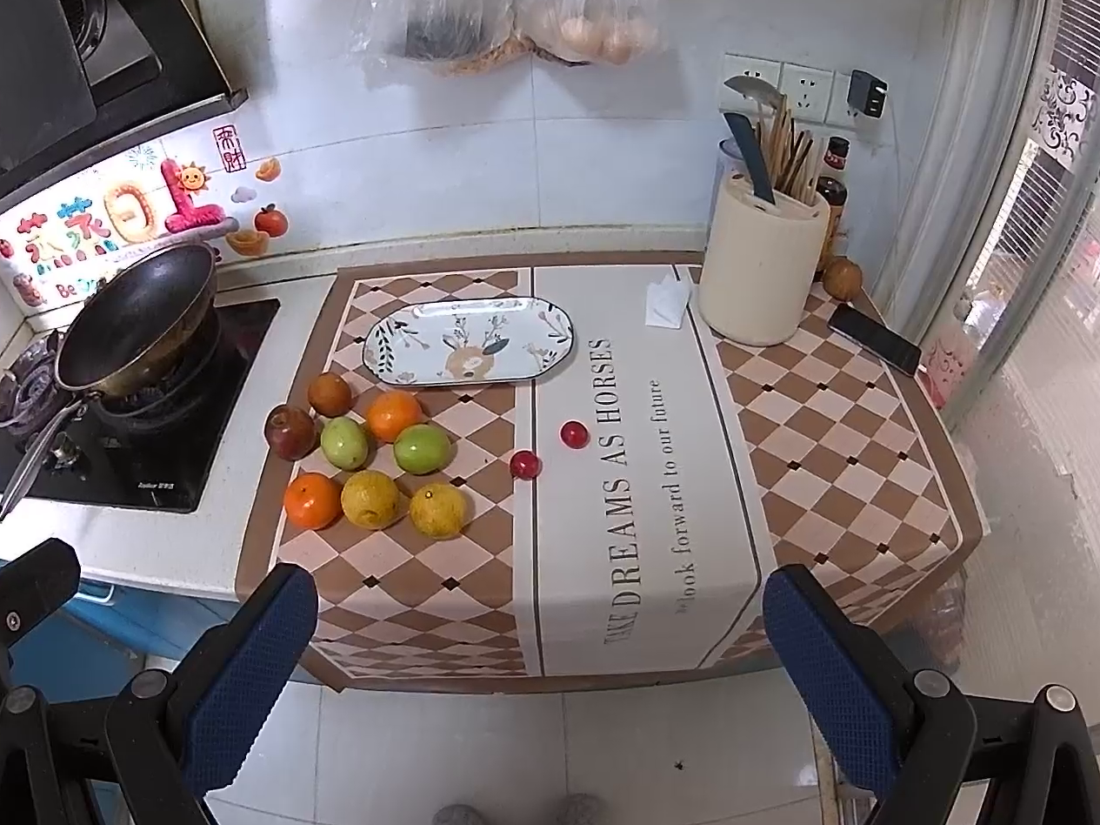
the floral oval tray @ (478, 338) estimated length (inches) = 11.3
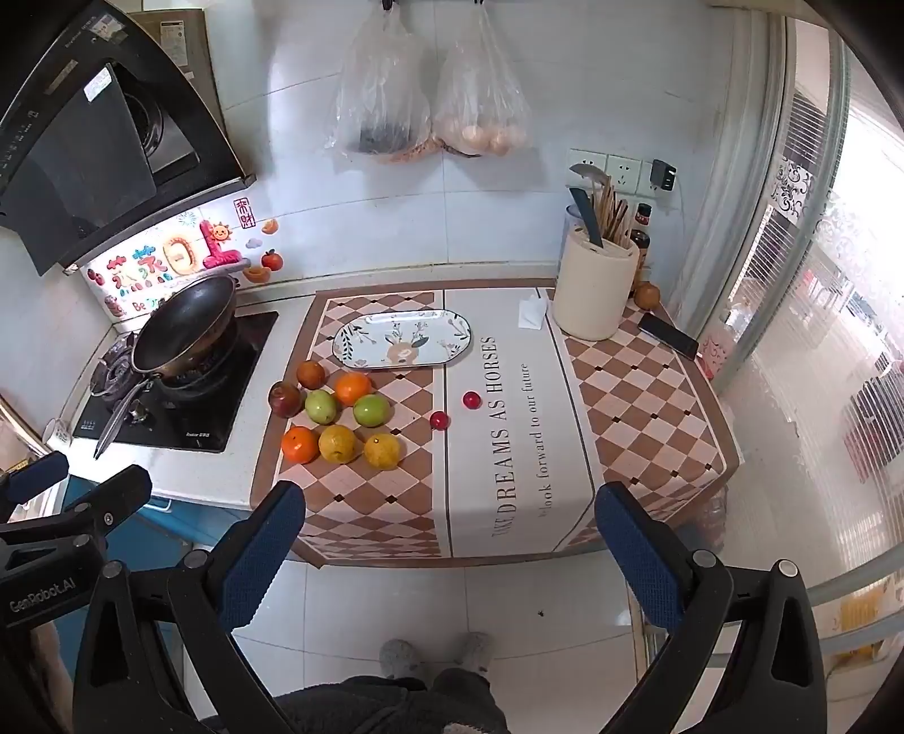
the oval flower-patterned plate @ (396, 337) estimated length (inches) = 11.3
